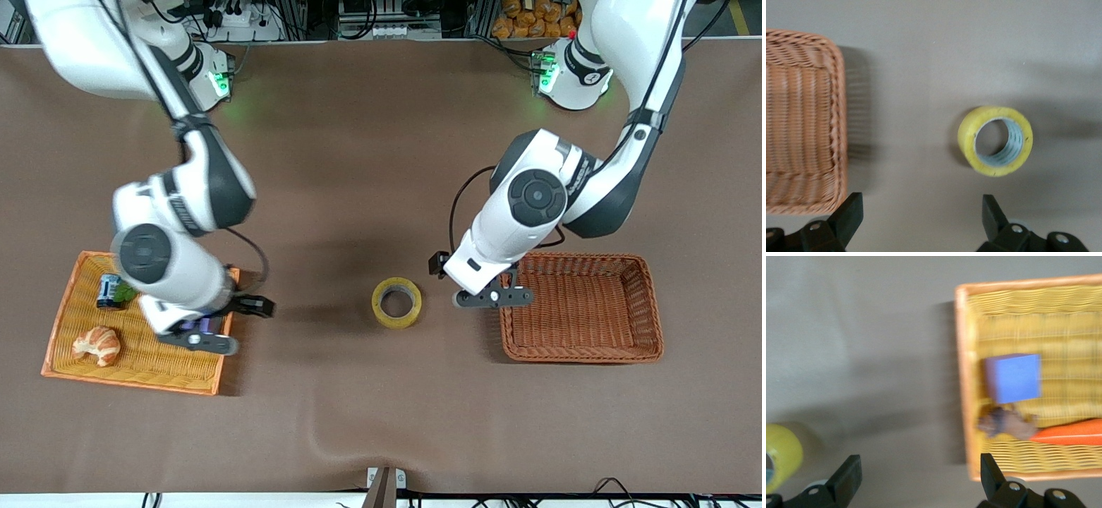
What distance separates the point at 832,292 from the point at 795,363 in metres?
0.138

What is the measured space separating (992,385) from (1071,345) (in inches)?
6.31

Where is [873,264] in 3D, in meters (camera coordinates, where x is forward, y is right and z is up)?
(0.322, -0.099, 0.190)

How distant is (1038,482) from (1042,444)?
3.24 inches

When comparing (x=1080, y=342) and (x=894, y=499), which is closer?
(x=1080, y=342)

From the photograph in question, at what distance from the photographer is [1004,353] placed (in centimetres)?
33.3

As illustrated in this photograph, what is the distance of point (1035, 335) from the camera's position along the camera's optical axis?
0.331 m

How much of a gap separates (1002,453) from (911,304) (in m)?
0.285

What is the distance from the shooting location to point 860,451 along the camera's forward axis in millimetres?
372

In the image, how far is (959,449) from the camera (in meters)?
0.367

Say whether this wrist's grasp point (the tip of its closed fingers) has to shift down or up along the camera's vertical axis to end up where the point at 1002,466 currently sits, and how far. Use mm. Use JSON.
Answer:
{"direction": "down", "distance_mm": 70}

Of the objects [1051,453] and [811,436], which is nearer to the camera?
[1051,453]

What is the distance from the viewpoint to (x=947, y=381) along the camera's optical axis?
0.347 metres

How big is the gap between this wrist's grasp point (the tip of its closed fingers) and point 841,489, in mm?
64

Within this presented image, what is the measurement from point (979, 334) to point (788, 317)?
0.318 meters

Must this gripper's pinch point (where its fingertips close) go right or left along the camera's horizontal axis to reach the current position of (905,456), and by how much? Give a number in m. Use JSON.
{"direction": "left", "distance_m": 0.045}

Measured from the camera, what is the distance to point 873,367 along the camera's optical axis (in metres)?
0.347

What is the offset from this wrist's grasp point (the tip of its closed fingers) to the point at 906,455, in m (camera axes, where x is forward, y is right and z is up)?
(0.207, -0.041, -0.074)

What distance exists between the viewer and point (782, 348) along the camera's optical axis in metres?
0.344

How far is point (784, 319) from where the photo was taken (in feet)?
1.105

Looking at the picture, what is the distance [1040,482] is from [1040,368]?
21.2 cm

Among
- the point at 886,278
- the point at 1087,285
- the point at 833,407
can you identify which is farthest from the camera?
the point at 833,407

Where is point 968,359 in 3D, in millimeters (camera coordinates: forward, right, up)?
(271, 44, 32)

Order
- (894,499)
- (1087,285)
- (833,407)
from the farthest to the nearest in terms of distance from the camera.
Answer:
(894,499), (833,407), (1087,285)

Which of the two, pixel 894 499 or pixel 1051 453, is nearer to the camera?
pixel 1051 453

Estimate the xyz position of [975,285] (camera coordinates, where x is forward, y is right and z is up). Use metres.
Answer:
(0.251, 0.050, 0.122)

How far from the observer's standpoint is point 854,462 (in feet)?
0.445
